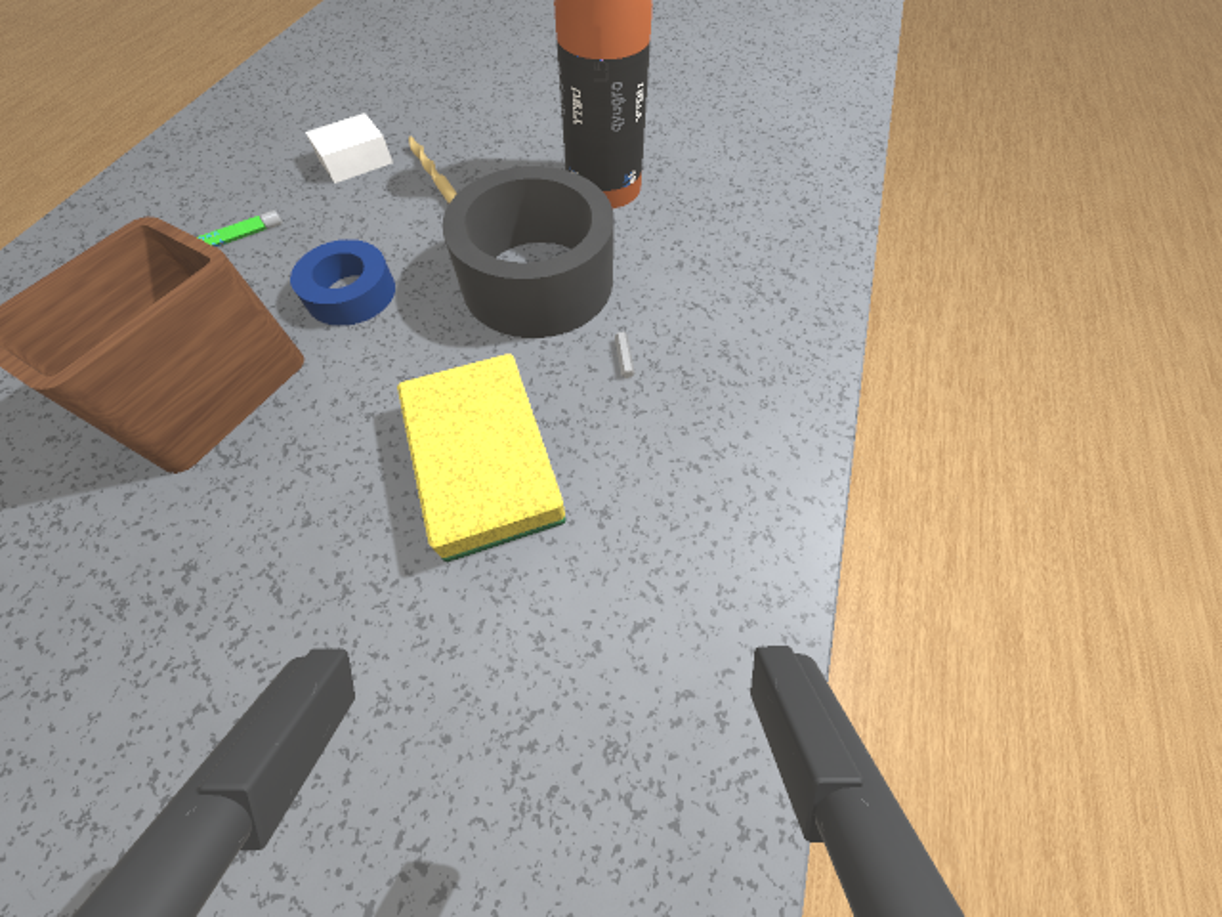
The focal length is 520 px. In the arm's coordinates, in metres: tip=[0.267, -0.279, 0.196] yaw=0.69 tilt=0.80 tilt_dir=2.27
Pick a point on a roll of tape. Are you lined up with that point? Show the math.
Roll of tape: pixel (526, 220)
Spot straight below the gripper: (579, 707)
Offset right in the picture ≈ -0.042 m
Offset up in the picture ≈ 0.298 m
Picture right, in the arm's axes = (cos(yaw), sin(yaw)) = (cos(0.69), sin(0.69)) = (0.771, 0.637)
Picture up, in the arm's axes = (-sin(yaw), cos(yaw)) = (-0.637, 0.771)
Move = offset right * picture right + offset up * picture up = -0.042 * (0.771, 0.637) + 0.298 * (-0.637, 0.771) = (-0.222, 0.203) m
New position = tip + move = (0.267, -0.279) + (-0.222, 0.203) = (0.045, -0.076) m
Distance to move = sqrt((-0.222)^2 + 0.203^2) = 0.301 m
Lined up (within 0.02 m)? 0.301 >= 0.02, so no
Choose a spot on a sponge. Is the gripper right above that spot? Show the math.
Sponge: pixel (478, 459)
Spot straight below the gripper: (579, 707)
Offset right in the picture ≈ -0.052 m
Offset up in the picture ≈ 0.109 m
Picture right, in the arm's axes = (cos(yaw), sin(yaw)) = (cos(0.69), sin(0.69)) = (0.771, 0.637)
Picture up, in the arm's axes = (-sin(yaw), cos(yaw)) = (-0.637, 0.771)
Move = offset right * picture right + offset up * picture up = -0.052 * (0.771, 0.637) + 0.109 * (-0.637, 0.771) = (-0.110, 0.051) m
New position = tip + move = (0.267, -0.279) + (-0.110, 0.051) = (0.157, -0.228) m
Distance to move = sqrt((-0.110)^2 + 0.051^2) = 0.121 m
Lined up (within 0.02 m)? 0.121 >= 0.02, so no
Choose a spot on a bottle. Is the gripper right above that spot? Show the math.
Bottle: pixel (604, 90)
Spot straight below the gripper: (579, 707)
Offset right in the picture ≈ 0.011 m
Offset up in the picture ≈ 0.336 m
Picture right, in the arm's axes = (cos(yaw), sin(yaw)) = (cos(0.69), sin(0.69)) = (0.771, 0.637)
Picture up, in the arm's axes = (-sin(yaw), cos(yaw)) = (-0.637, 0.771)
Move = offset right * picture right + offset up * picture up = 0.011 * (0.771, 0.637) + 0.336 * (-0.637, 0.771) = (-0.206, 0.266) m
New position = tip + move = (0.267, -0.279) + (-0.206, 0.266) = (0.061, -0.013) m
Distance to move = sqrt((-0.206)^2 + 0.266^2) = 0.336 m
Lined up (within 0.02 m)? 0.336 >= 0.02, so no
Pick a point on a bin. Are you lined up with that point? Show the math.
Bin: pixel (159, 356)
Spot straight below the gripper: (579, 707)
Offset right in the picture ≈ -0.197 m
Offset up in the picture ≈ 0.146 m
Picture right, in the arm's axes = (cos(yaw), sin(yaw)) = (cos(0.69), sin(0.69)) = (0.771, 0.637)
Picture up, in the arm's axes = (-sin(yaw), cos(yaw)) = (-0.637, 0.771)
Move = offset right * picture right + offset up * picture up = -0.197 * (0.771, 0.637) + 0.146 * (-0.637, 0.771) = (-0.245, -0.013) m
New position = tip + move = (0.267, -0.279) + (-0.245, -0.013) = (0.022, -0.292) m
Distance to move = sqrt((-0.245)^2 + (-0.013)^2) = 0.245 m
Lined up (within 0.02 m)? 0.245 >= 0.02, so no
